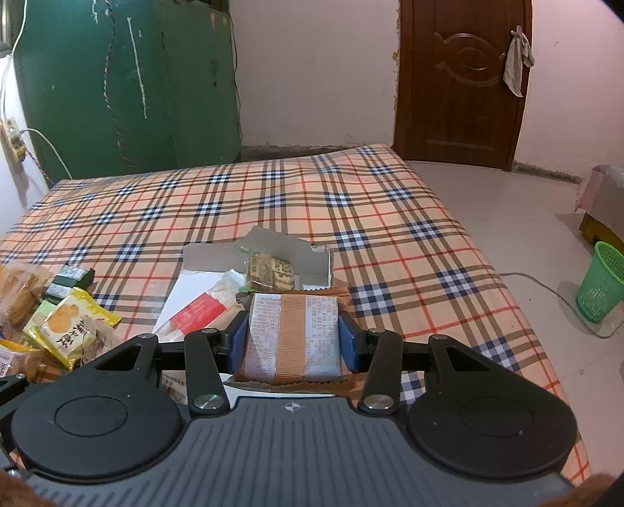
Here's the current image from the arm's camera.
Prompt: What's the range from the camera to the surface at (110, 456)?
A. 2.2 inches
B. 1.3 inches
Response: B.

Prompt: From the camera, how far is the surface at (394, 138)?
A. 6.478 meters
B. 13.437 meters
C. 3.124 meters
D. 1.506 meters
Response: D.

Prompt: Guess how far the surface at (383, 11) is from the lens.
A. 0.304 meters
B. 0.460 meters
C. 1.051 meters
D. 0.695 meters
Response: C.

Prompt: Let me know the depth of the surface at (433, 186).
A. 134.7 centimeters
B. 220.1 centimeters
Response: A.

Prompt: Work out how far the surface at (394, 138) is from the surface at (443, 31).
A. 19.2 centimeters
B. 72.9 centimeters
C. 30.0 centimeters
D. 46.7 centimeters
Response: B.

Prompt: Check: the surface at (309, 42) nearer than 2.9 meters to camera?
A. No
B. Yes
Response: B.

